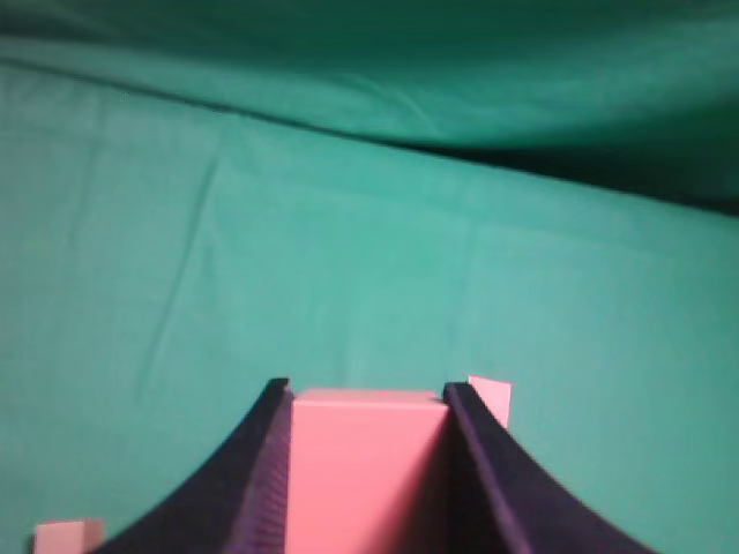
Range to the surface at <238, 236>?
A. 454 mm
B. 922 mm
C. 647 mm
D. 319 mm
A
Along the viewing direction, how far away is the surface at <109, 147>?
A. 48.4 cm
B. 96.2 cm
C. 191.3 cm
A
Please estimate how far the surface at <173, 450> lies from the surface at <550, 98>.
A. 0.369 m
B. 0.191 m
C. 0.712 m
A
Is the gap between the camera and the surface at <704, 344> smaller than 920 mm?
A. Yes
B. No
A
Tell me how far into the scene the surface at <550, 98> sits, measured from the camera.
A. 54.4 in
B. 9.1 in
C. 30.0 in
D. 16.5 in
D
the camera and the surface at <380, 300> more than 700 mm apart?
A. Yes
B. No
B
